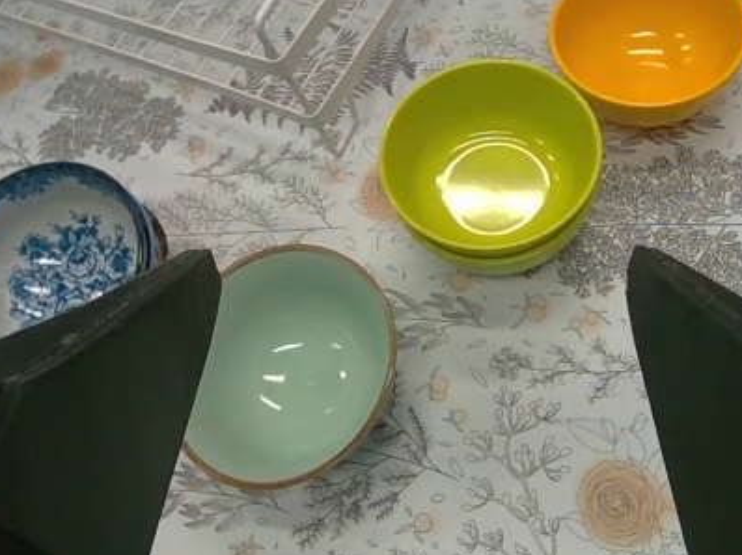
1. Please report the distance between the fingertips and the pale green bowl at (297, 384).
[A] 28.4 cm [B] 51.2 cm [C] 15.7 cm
[A]
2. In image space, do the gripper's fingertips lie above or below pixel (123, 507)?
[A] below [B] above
[B]
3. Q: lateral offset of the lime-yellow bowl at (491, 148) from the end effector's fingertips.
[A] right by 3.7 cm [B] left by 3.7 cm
[A]
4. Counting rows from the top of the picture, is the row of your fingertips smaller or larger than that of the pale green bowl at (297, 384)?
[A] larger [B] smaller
[B]
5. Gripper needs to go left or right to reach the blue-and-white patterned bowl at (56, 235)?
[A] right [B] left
[B]
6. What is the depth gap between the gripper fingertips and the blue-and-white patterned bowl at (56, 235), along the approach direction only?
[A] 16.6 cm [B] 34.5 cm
[A]
